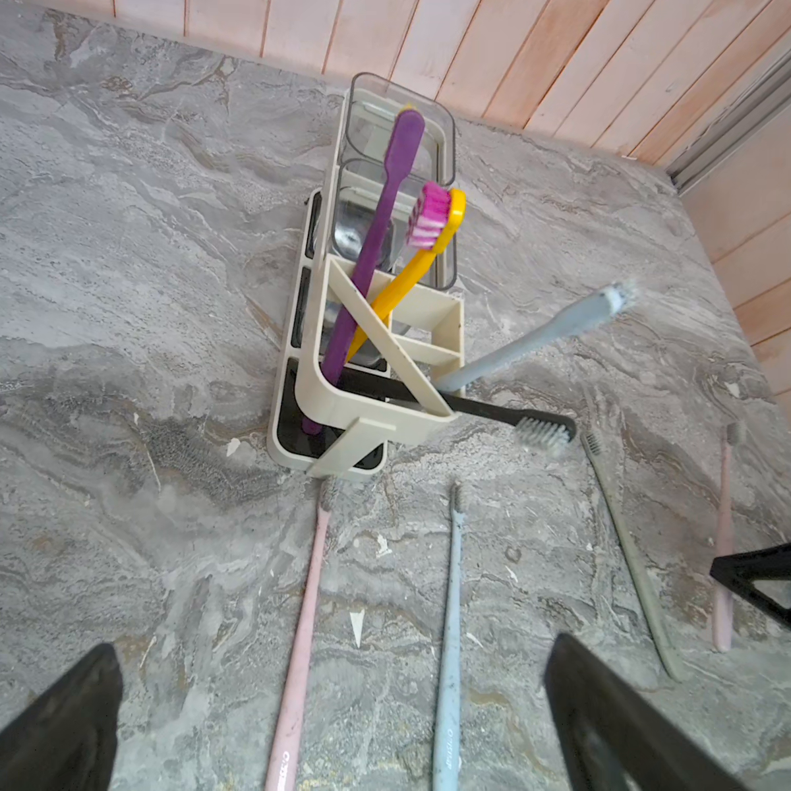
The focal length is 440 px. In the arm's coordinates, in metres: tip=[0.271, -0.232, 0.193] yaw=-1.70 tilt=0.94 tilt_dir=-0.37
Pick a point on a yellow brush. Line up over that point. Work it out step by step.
Yellow brush: pixel (402, 281)
Where the gripper would land: (233, 636)
Gap right in the image ≈ 0.043 m
Gap up in the image ≈ 0.132 m
Image right, in the arm's axes = (cos(yaw), sin(yaw)) = (cos(-1.70), sin(-1.70)) = (-0.129, -0.992)
Image up, in the arm's axes = (-sin(yaw), cos(yaw)) = (0.992, -0.129)
Move = gap right × image right + gap up × image up = 0.043 × (-0.129, -0.992) + 0.132 × (0.992, -0.129) = (0.125, -0.060) m
New position = tip + move = (0.271, -0.232) + (0.125, -0.060) = (0.396, -0.292) m
Length of the move = √(0.125² + (-0.060)²) = 0.139 m
Lined up already (within 0.02 m)? 0.139 ≥ 0.02, so no
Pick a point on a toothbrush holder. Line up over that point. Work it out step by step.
Toothbrush holder: pixel (384, 426)
Where the gripper would land: (233, 636)
Gap right in the image ≈ 0.053 m
Gap up in the image ≈ 0.087 m
Image right, in the arm's axes = (cos(yaw), sin(yaw)) = (cos(-1.70), sin(-1.70)) = (-0.129, -0.992)
Image up, in the arm's axes = (-sin(yaw), cos(yaw)) = (0.992, -0.129)
Move = gap right × image right + gap up × image up = 0.053 × (-0.129, -0.992) + 0.087 × (0.992, -0.129) = (0.079, -0.064) m
New position = tip + move = (0.271, -0.232) + (0.079, -0.064) = (0.350, -0.296) m
Length of the move = √(0.079² + (-0.064)²) = 0.102 m
Lined up already (within 0.02 m)? 0.102 ≥ 0.02, so no
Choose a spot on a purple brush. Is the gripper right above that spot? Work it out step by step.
Purple brush: pixel (387, 207)
Where the gripper would land: (233, 636)
Gap right in the image ≈ 0.037 m
Gap up in the image ≈ 0.167 m
Image right, in the arm's axes = (cos(yaw), sin(yaw)) = (cos(-1.70), sin(-1.70)) = (-0.129, -0.992)
Image up, in the arm's axes = (-sin(yaw), cos(yaw)) = (0.992, -0.129)
Move = gap right × image right + gap up × image up = 0.037 × (-0.129, -0.992) + 0.167 × (0.992, -0.129) = (0.161, -0.058) m
New position = tip + move = (0.271, -0.232) + (0.161, -0.058) = (0.432, -0.290) m
Length of the move = √(0.161² + (-0.058)²) = 0.171 m
Lined up (within 0.02 m)? 0.171 ≥ 0.02, so no
